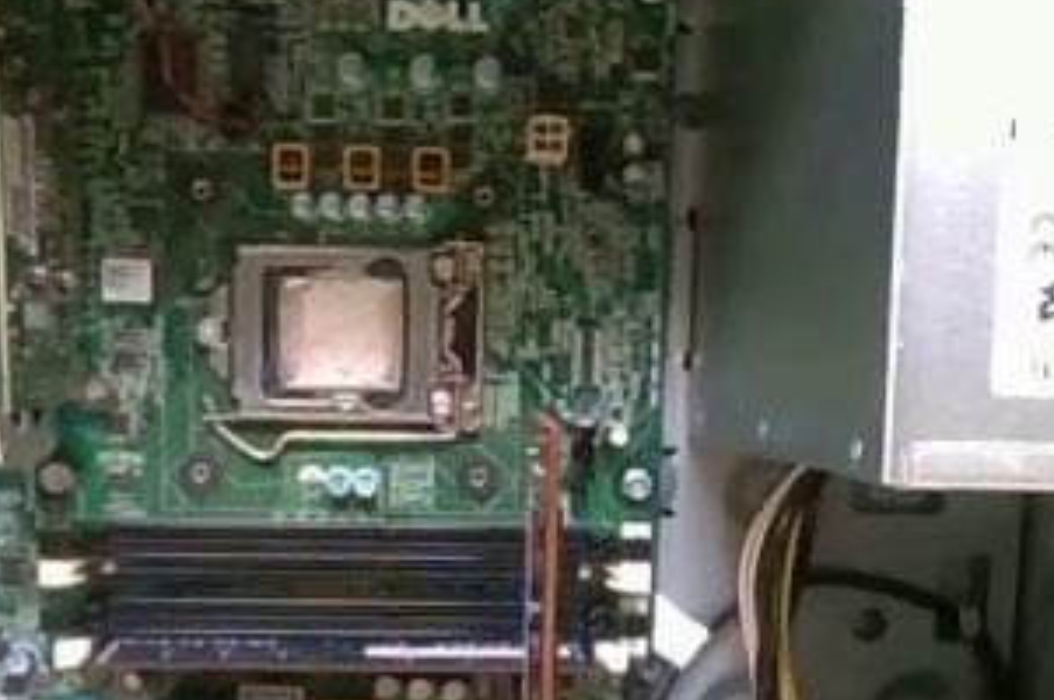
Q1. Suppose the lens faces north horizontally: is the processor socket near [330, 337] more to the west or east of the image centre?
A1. west

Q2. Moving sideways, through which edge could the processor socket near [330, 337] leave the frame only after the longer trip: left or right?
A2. right

